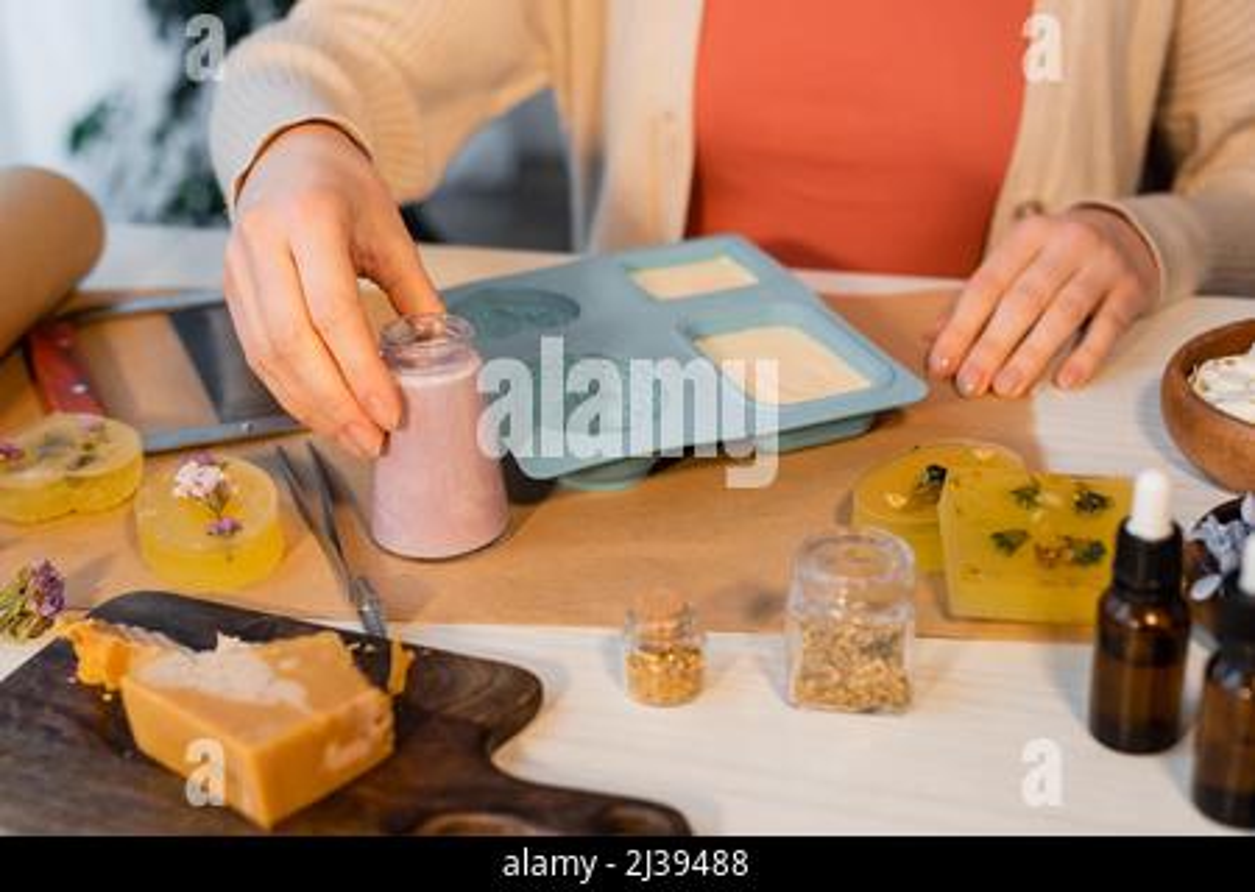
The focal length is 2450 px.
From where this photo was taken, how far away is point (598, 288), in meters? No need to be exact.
About 1.22 m.
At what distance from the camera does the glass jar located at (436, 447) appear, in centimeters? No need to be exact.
About 103 cm.
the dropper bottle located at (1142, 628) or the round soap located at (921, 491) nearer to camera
The dropper bottle.
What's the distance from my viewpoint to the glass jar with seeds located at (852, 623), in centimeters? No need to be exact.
About 94 cm.
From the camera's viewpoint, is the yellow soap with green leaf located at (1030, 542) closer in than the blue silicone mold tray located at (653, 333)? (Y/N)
Y.
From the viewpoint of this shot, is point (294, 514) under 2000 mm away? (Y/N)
Y.
